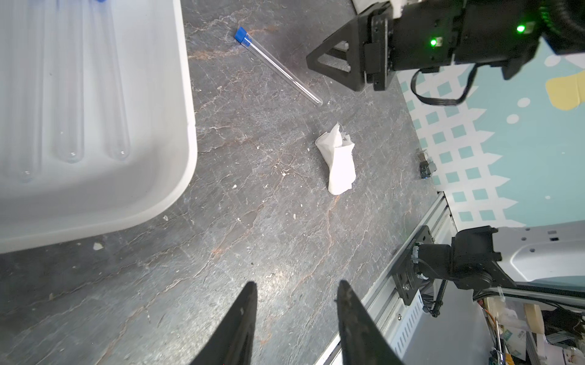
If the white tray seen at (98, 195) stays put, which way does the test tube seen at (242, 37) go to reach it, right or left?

left

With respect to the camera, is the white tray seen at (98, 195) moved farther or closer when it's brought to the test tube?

farther

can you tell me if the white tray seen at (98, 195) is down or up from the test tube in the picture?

down

